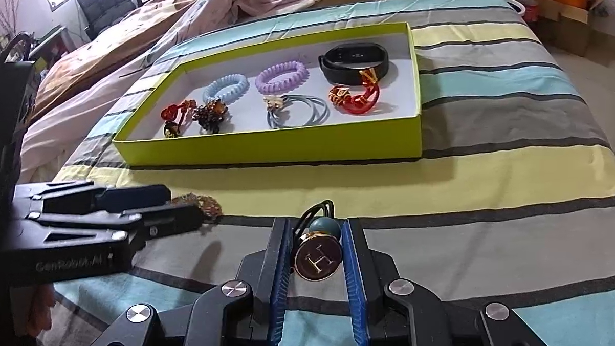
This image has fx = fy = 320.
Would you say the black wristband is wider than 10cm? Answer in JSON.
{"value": false}
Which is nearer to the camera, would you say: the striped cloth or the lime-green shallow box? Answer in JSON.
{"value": "striped cloth"}
